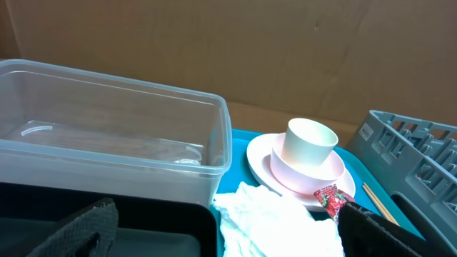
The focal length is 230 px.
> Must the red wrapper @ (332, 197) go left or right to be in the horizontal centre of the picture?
Left
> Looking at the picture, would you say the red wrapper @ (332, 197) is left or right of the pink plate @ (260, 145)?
Right
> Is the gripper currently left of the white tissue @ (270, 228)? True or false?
True
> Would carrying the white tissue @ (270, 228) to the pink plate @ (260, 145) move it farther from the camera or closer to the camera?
Farther
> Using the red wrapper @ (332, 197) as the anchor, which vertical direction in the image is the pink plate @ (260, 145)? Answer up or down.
Up
